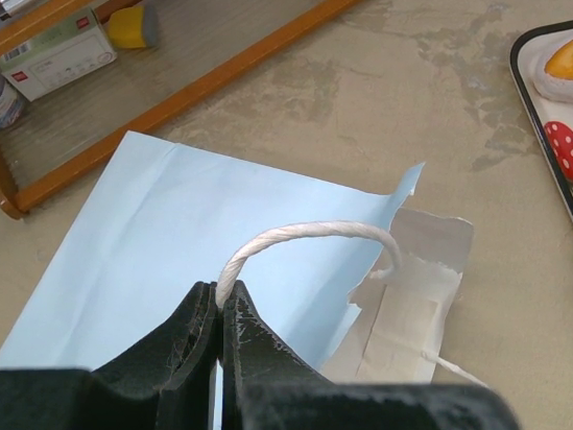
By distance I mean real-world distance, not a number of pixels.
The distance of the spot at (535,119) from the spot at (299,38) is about 10 inches.
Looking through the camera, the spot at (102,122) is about 19 inches away.
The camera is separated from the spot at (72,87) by 19 inches.
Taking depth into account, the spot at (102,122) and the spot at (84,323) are 8 inches apart.
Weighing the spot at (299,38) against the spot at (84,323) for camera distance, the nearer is the spot at (84,323).
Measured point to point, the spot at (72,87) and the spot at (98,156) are 4 inches apart.
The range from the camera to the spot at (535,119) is 17 inches.
